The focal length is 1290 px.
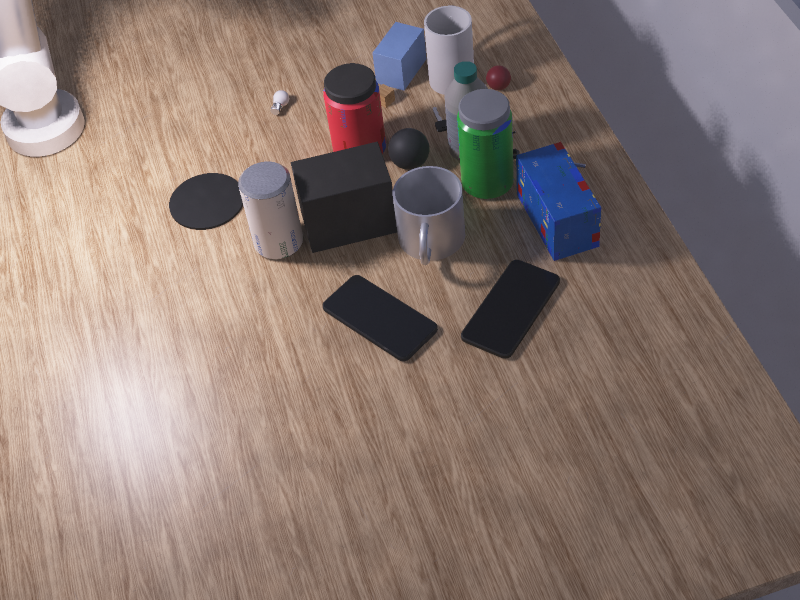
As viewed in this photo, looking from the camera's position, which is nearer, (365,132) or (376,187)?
(376,187)

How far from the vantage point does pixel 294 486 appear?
4.820 feet

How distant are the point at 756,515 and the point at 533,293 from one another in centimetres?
38.9

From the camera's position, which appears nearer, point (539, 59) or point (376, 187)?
point (376, 187)

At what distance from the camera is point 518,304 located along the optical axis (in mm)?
1598

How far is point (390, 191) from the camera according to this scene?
1.640 m

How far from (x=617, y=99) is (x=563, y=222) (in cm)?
73.1

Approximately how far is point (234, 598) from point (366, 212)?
529 mm

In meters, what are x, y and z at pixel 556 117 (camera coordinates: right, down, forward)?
(0.220, -0.257, 1.814)

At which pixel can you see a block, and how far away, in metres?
[399, 55], 1.839 metres

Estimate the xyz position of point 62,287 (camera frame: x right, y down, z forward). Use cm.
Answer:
(-44.3, -1.6, 169.2)

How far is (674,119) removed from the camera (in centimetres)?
203.2

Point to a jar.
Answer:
[353,107]

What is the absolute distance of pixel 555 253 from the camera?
1637 millimetres

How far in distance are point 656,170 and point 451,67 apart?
1.696 feet

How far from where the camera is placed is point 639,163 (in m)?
2.246

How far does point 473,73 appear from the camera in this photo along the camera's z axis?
1.676 meters

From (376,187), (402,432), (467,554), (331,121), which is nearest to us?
(467,554)

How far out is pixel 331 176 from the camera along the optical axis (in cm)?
164.1
